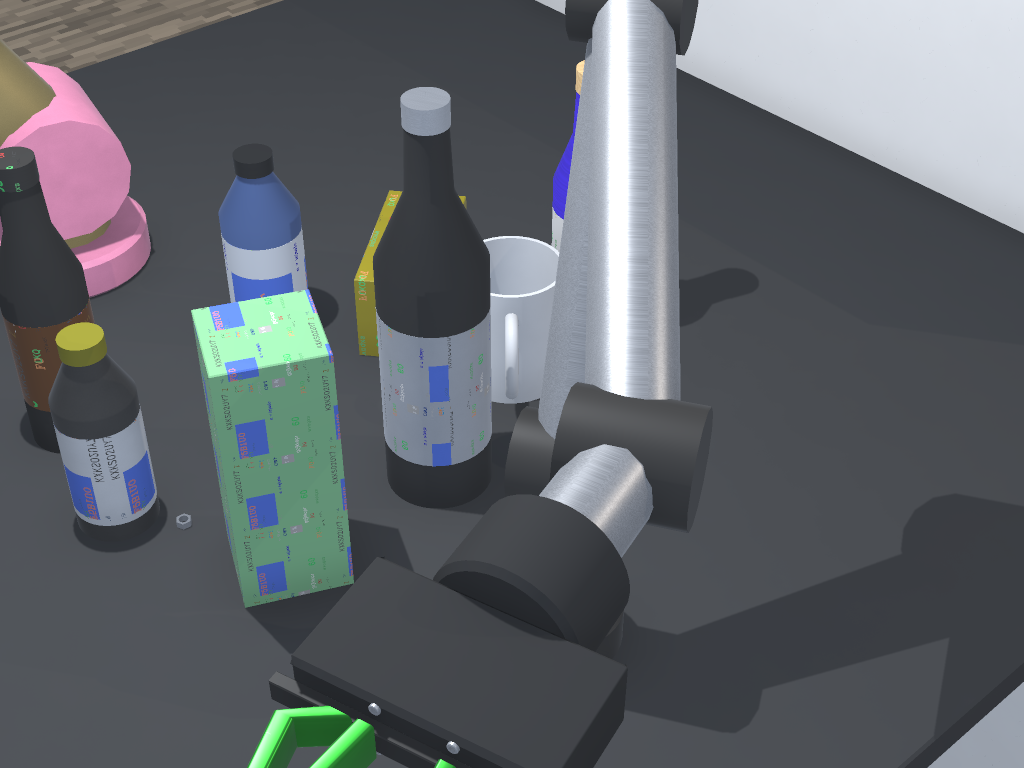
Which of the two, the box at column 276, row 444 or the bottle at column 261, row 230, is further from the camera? the bottle
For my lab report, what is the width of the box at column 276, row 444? 7.6 cm
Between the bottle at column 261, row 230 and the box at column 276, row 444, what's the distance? 27.2 cm
